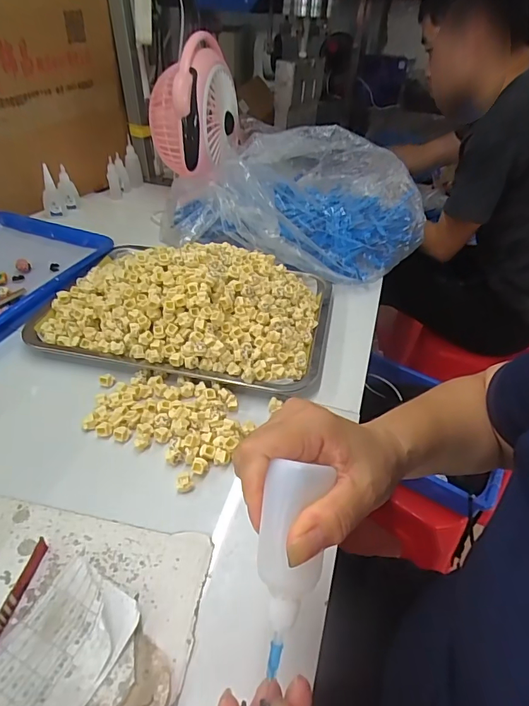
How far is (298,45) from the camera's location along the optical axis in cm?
106.4

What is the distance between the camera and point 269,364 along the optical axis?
1.597 feet

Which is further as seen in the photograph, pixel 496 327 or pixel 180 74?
pixel 496 327

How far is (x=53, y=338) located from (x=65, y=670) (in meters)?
0.350

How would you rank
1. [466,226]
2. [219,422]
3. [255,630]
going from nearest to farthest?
1. [255,630]
2. [219,422]
3. [466,226]

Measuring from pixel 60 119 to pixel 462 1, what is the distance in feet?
2.687

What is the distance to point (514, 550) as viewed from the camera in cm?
23.7

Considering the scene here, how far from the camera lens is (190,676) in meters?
0.285

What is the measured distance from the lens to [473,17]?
0.908 m

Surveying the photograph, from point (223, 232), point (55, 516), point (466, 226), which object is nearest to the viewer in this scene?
point (55, 516)

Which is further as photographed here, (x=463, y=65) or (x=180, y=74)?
(x=463, y=65)

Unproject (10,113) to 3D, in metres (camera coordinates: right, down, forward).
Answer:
(-0.411, -0.388, 0.710)

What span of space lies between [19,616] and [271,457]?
0.233m

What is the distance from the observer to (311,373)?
489 mm

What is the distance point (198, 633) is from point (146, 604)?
43 mm

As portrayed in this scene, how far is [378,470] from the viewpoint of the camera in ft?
0.801

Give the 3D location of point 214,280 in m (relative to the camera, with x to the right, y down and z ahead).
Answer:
(-0.057, -0.082, 0.498)

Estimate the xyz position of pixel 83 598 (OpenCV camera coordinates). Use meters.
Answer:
(-0.126, 0.171, 0.306)

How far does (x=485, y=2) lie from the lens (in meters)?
0.895

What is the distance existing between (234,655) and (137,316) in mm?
339

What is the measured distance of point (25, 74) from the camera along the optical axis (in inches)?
27.89

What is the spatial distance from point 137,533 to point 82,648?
0.084m

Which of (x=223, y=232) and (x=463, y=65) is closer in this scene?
(x=223, y=232)
